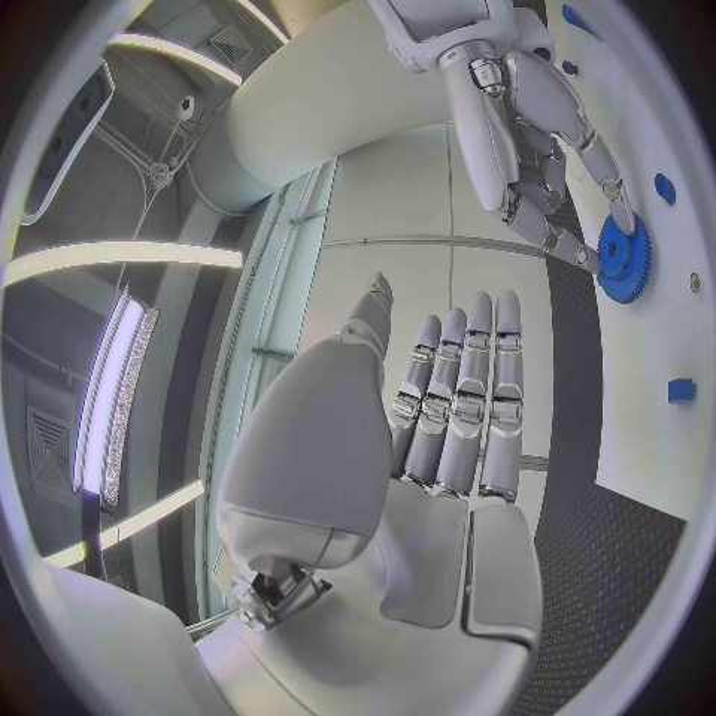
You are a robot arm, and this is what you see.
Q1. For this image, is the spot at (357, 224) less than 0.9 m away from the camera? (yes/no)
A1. No.

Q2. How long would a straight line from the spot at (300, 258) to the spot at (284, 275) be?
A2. That's roughly 0.23 m.

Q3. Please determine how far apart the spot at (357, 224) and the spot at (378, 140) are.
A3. Around 0.73 m.

